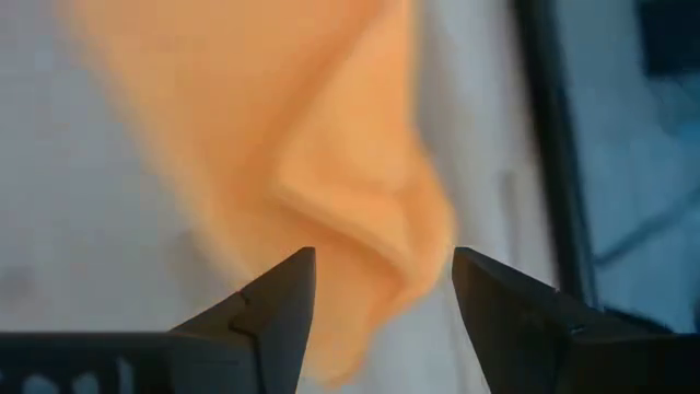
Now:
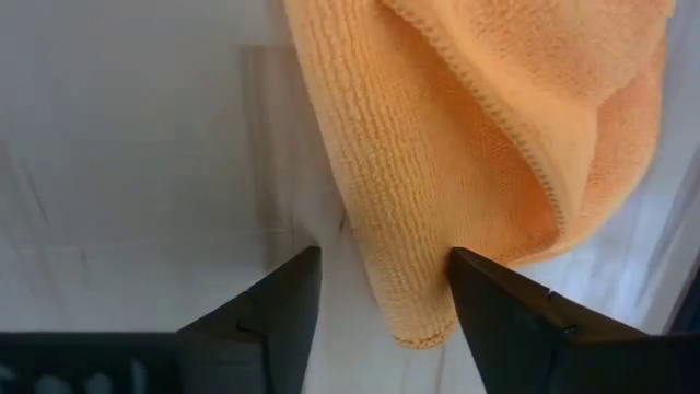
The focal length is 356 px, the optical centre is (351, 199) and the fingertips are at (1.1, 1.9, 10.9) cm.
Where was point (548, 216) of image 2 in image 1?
[395, 279]
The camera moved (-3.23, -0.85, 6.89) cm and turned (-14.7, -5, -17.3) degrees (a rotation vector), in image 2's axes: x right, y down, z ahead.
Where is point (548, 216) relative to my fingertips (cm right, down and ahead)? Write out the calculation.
In image 1: (395, 279)
Lens distortion: small
With the camera's turn undone = (395, 279) rotated by (14.7, 5, 17.3) degrees = (413, 202)
Parallax in x = 413 - 548 = -135 px
Pixels from centre = 413 - 351 = 62 px
Depth = (focal length * move right - pixels from centre * move ahead) / parallax = (356 * (-3.23) - 62 * 6.89) / (-135) = (-1149.88 - 427.18) / (-135) = -1577.06 / (-135) = 11.7 cm
Right of the camera = (x - centre x) * depth / focal length = (548 - 351) * 11.7 / 356 = 6.5 cm
Down from the camera = (y - centre y) * depth / focal length = (216 - 199) * 11.7 / 356 = 0.6 cm
Offset = (right, down, depth) - fingertips = (6.5, 0.6, 11.7) - (1.1, 1.9, 10.9) = (5.4, -1.3, 0.8) cm
Between the fingers? no
